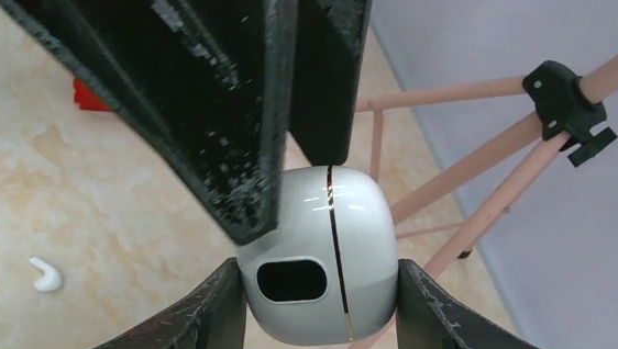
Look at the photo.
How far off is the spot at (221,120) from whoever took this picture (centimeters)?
10.4 cm

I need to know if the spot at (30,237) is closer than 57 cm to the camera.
Yep

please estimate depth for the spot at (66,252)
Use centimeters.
39.2 cm

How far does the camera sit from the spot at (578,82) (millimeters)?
303 mm

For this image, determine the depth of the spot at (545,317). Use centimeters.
59.3 cm

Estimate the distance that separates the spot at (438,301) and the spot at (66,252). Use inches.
14.5 in

